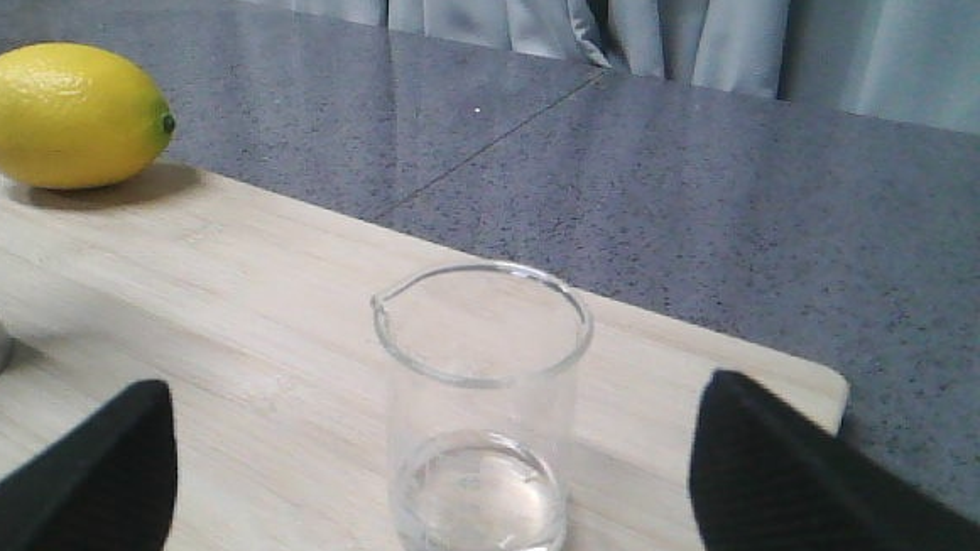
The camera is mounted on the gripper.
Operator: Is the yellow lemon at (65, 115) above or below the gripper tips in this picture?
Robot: above
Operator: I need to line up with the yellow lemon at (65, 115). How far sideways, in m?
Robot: 0.151 m left
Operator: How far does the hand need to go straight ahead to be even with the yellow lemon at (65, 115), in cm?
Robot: 23.1 cm
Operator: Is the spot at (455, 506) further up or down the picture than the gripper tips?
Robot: down
